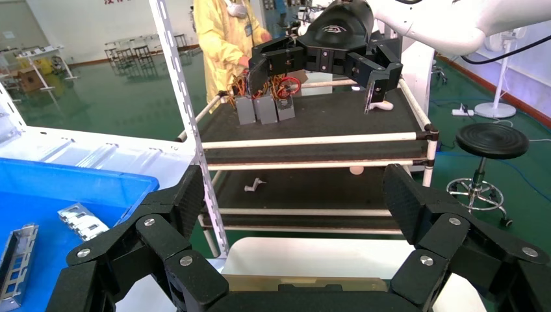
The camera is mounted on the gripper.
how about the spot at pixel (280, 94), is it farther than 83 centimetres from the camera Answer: yes
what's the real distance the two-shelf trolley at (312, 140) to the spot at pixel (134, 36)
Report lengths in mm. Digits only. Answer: 5716
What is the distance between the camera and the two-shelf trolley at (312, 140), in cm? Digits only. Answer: 126.2
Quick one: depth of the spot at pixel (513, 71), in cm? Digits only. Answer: 362.9
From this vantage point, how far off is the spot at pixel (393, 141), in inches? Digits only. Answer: 49.4
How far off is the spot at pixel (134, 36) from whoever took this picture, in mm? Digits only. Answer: 5553
